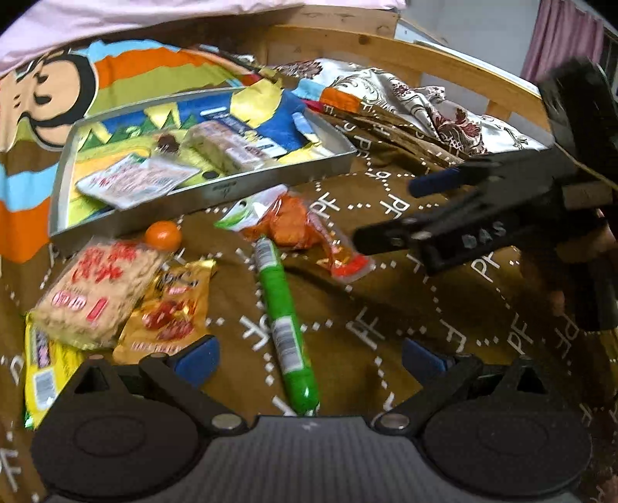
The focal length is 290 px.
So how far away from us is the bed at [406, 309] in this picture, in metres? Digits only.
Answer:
0.202
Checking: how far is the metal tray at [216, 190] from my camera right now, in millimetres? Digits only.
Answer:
259
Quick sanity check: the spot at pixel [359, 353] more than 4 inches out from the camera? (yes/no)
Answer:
yes
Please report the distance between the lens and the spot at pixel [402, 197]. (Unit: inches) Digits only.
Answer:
11.5
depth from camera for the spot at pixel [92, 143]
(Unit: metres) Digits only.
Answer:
0.303
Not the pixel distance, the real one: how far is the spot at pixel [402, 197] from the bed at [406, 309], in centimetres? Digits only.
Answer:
14.2
